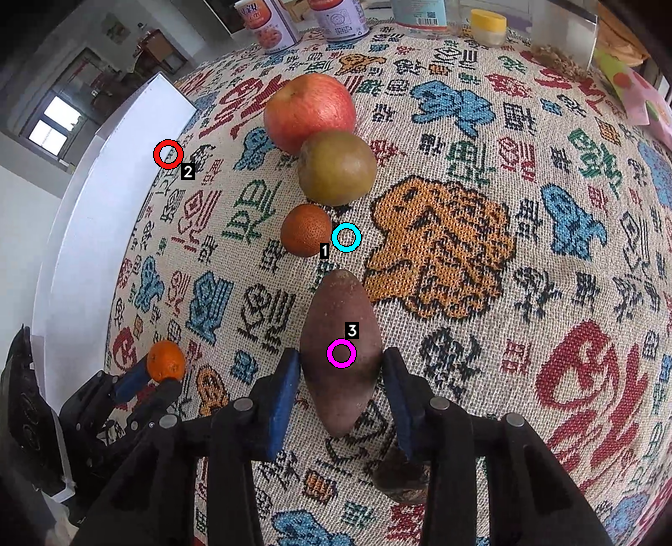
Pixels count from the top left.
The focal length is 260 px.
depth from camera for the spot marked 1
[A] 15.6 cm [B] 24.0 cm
A
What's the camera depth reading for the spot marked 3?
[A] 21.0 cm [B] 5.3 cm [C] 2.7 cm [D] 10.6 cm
D
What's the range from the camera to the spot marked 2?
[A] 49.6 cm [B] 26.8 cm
B
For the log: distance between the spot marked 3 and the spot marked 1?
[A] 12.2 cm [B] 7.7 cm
B
